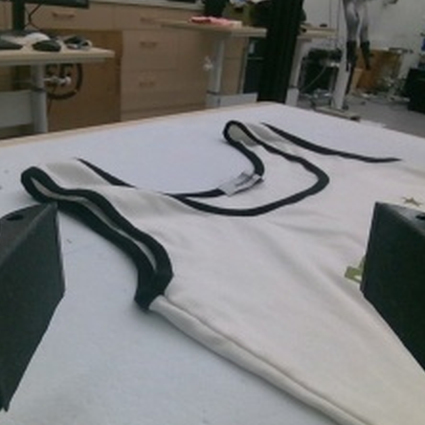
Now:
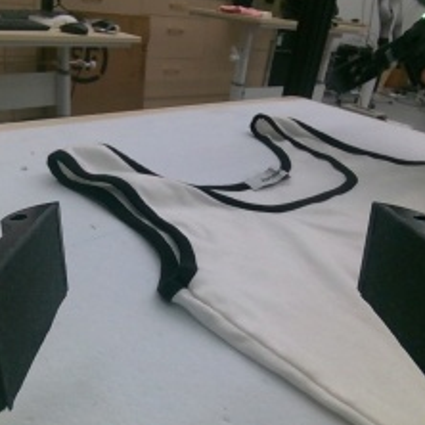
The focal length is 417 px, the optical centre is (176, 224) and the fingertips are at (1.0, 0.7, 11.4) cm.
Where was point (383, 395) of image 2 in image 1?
[358, 386]
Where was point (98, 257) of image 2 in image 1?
[75, 270]
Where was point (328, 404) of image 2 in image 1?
[305, 399]
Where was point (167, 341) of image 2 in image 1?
[145, 349]
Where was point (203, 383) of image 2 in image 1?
[182, 388]
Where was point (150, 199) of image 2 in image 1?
[125, 210]
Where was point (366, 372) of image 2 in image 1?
[342, 365]
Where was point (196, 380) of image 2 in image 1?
[174, 385]
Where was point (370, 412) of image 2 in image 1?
[345, 404]
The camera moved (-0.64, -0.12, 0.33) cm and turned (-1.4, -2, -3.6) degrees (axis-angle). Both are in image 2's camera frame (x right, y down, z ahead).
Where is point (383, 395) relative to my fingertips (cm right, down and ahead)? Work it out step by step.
In image 1: (358, 386)
Lens distortion: small
Without the rotation = (358, 386) rotated by (1.4, 2, 3.6) degrees = (363, 388)
Shift in x = 363 - 383 = -20 px
Pixels from centre = 363 - 176 = 187 px
Depth = (focal length * move right - pixels from centre * move ahead) / shift = (417 * (-0.64) - 187 * 0.33) / (-20) = (-266.88 - 61.71) / (-20) = -328.59 / (-20) = 16.4 cm
Right of the camera = (x - centre x) * depth / focal length = (383 - 176) * 16.4 / 417 = 8.1 cm
Down from the camera = (y - centre y) * depth / focal length = (395 - 224) * 16.4 / 417 = 6.7 cm
Offset = (right, down, depth) - fingertips = (8.1, 6.7, 16.4) - (1.0, 0.7, 11.4) = (7.1, 6.0, 5.0) cm
If I closed now, would that point be between the fingertips? no
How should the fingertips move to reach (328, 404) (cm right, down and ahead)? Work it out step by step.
In image 1: (305, 399)
Lens distortion: small
Without the rotation = (305, 399) rotated by (1.4, 2, 3.6) degrees = (309, 397)
Shift in x = 309 - 328 = -19 px
Pixels from centre = 309 - 176 = 133 px
Depth = (focal length * move right - pixels from centre * move ahead) / shift = (417 * (-0.64) - 133 * 0.33) / (-19) = (-266.88 - 43.89) / (-19) = -310.77 / (-19) = 16.4 cm
Right of the camera = (x - centre x) * depth / focal length = (328 - 176) * 16.4 / 417 = 6.0 cm
Down from the camera = (y - centre y) * depth / focal length = (404 - 224) * 16.4 / 417 = 7.1 cm
Offset = (right, down, depth) - fingertips = (6.0, 7.1, 16.4) - (1.0, 0.7, 11.4) = (5.0, 6.4, 5.0) cm
If I closed now, would that point be between the fingertips? no
